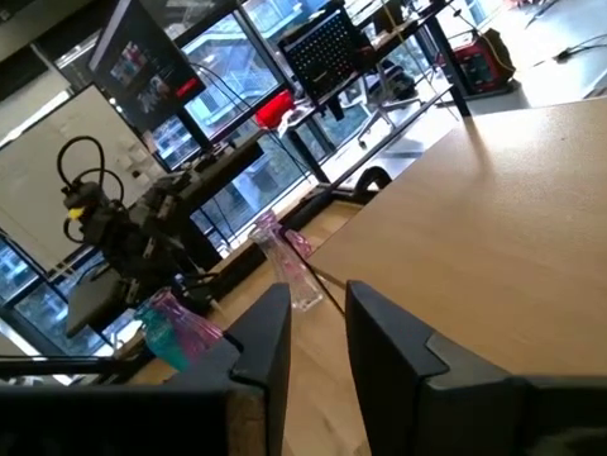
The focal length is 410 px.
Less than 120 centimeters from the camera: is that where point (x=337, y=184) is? yes
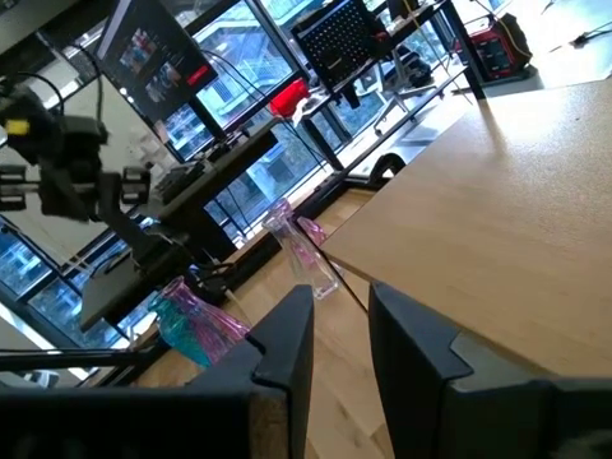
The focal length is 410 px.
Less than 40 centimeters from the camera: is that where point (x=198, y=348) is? no
